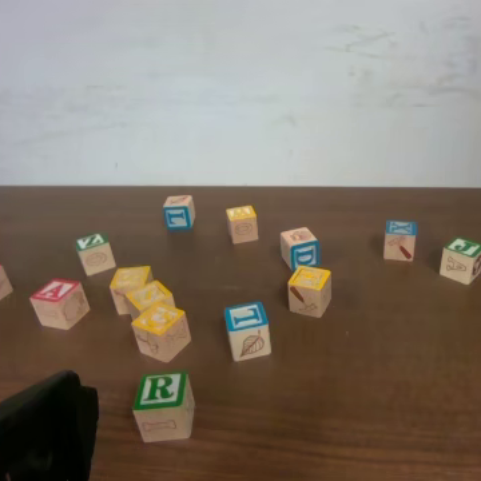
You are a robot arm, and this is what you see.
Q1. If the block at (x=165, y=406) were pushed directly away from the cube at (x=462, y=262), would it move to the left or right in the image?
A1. left

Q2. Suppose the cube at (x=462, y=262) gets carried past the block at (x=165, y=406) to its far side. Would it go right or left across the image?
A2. left

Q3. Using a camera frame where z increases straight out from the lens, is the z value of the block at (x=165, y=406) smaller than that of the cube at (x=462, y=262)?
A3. yes

